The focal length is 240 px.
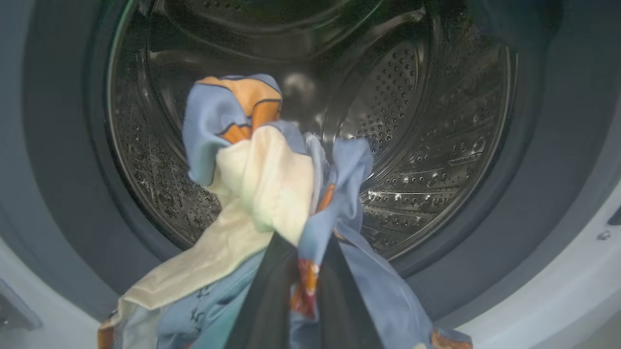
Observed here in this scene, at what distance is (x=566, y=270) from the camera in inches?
6.62

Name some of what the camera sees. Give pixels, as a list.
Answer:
- blue printed garment (261, 165)
- grey rubber ring (58, 145)
- perforated steel drum (426, 121)

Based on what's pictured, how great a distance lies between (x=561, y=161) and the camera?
0.133 meters

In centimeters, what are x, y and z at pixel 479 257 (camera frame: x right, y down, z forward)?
(13.2, 6.8, 18.5)

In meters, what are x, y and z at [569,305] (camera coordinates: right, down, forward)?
(0.210, 0.109, 0.183)

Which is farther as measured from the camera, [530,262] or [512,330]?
[512,330]

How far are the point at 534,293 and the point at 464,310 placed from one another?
2.25 inches

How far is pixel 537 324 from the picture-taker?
0.638 ft

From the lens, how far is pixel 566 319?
0.611 feet

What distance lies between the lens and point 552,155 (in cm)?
13.8

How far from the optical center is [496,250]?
174 millimetres

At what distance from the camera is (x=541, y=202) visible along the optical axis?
0.148 meters

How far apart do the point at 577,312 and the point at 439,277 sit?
110mm

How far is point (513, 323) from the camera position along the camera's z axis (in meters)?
0.197

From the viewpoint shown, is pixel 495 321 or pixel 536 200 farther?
pixel 495 321

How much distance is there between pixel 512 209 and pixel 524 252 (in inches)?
1.15

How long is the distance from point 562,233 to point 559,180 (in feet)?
0.109
